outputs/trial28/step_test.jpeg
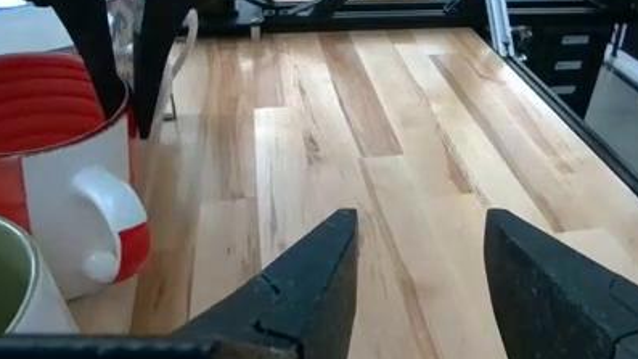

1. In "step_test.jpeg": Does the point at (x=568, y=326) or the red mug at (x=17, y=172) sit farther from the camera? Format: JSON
{"estimate": "red mug at (x=17, y=172)"}
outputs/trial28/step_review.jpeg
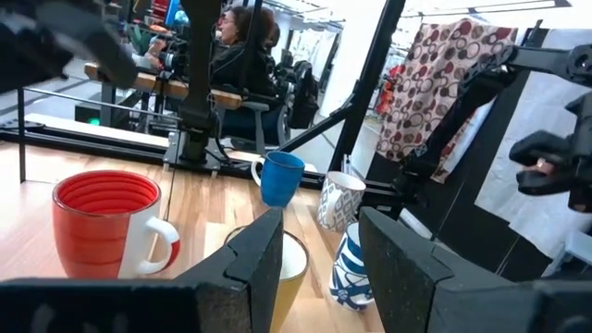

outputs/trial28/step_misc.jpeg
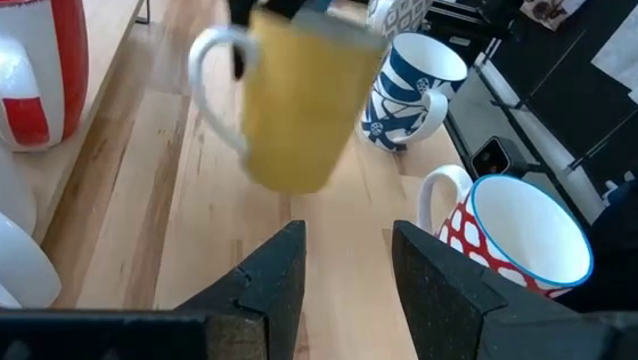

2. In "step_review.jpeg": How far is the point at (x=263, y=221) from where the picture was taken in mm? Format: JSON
{"estimate_mm": 91}
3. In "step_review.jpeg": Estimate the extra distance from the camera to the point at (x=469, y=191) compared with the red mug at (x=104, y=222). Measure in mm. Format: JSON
{"estimate_mm": 1945}
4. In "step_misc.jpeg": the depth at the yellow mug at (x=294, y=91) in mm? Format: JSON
{"estimate_mm": 224}
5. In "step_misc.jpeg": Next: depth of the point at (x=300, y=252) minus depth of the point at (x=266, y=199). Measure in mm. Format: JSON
{"estimate_mm": -235}
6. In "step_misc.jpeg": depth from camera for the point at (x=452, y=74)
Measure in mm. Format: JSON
{"estimate_mm": 351}
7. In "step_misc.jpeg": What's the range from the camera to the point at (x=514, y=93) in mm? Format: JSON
{"estimate_mm": 2329}
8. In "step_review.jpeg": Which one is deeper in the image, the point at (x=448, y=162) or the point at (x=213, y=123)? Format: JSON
{"estimate": "point at (x=448, y=162)"}
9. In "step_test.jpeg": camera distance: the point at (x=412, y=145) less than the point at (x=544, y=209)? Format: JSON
{"estimate": false}
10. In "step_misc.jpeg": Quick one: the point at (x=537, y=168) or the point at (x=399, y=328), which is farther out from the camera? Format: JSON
{"estimate": "point at (x=537, y=168)"}
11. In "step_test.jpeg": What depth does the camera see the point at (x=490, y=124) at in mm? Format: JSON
{"estimate_mm": 509}
